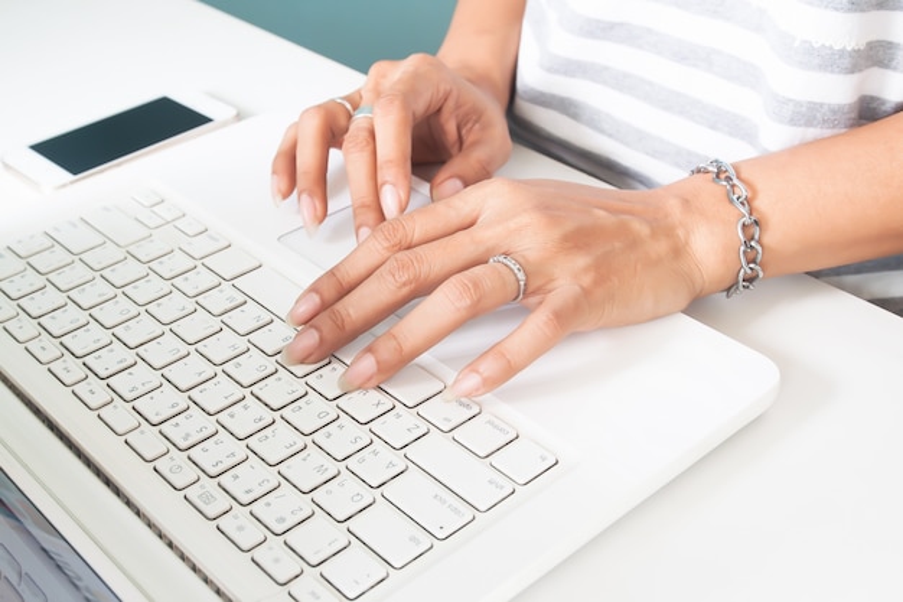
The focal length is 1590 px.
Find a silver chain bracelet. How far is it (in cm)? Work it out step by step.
Location: (743, 224)
Endpoints: (720, 159), (755, 285)
Span in the image = √((755 - 720)² + (285 - 159)²) = 131 px
Physical span ≈ 5.2 cm
Distance from the camera = focal length · physical span / span in the image = 1590 · 5.2 / 131 = 63.1 cm
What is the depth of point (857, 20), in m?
0.65
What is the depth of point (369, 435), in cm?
54.7
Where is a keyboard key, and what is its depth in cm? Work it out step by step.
Location: (460, 472)
Endpoints: (411, 443), (504, 498)
Span in the image = √((504 - 411)² + (498 - 443)²) = 108 px
Physical span ≈ 3.6 cm
Distance from the camera = focal length · physical span / span in the image = 1590 · 3.6 / 108 = 53.0 cm
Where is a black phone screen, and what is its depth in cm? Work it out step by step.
Location: (120, 134)
Endpoints: (36, 152), (208, 117)
Span in the image = √((208 - 36)² + (152 - 117)²) = 176 px
Physical span ≈ 8.1 cm
Distance from the camera = focal length · physical span / span in the image = 1590 · 8.1 / 176 = 73.2 cm
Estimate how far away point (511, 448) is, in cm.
54.2
